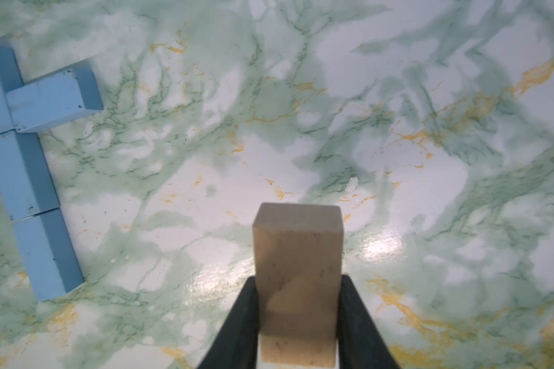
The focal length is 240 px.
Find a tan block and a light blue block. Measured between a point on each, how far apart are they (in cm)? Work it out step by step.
Tan block: at (298, 232), depth ≈ 7.4 cm
Light blue block: at (60, 98), depth ≈ 17.0 cm
Gap across the image ≈ 17.2 cm
Depth gap = 17.0 - 7.4 = 9.6 cm
Distance = √(gap across the image² + depth gap²) = √(17.2² + 9.6²) = 19.7 cm
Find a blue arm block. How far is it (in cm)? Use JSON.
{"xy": [0, 72], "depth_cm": 17.6}
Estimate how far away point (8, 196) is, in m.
0.182
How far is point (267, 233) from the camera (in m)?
0.075
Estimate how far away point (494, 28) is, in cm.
14.9
